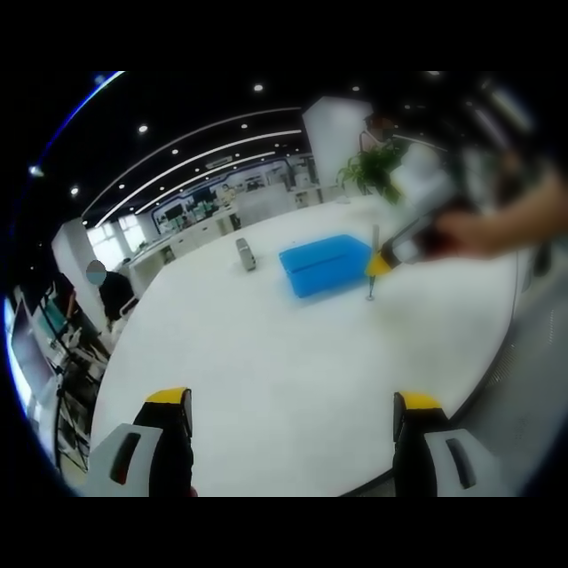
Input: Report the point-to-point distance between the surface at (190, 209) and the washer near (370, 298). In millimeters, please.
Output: 5443mm
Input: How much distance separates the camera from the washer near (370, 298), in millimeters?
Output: 298mm
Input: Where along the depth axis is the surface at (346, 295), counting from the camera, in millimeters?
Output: 322mm
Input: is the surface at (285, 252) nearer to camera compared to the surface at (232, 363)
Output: no
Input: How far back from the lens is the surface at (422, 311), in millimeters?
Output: 242mm
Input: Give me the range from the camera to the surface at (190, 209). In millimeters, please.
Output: 4151mm
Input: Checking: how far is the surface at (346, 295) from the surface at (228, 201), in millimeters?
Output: 5197mm
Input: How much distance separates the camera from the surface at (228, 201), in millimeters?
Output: 4377mm
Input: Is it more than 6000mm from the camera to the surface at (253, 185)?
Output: no
